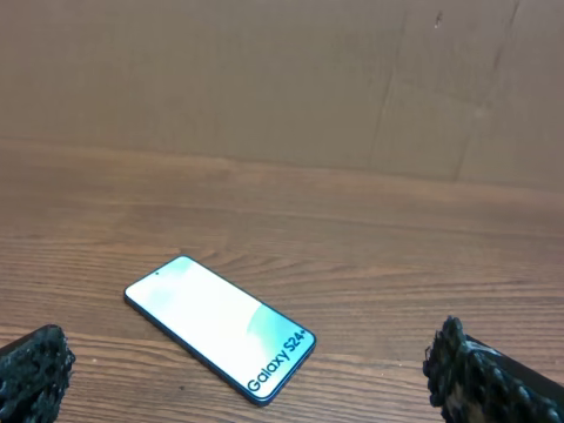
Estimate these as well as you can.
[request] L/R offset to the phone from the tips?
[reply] 16 mm left
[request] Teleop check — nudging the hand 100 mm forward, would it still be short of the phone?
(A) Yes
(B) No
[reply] (A) Yes
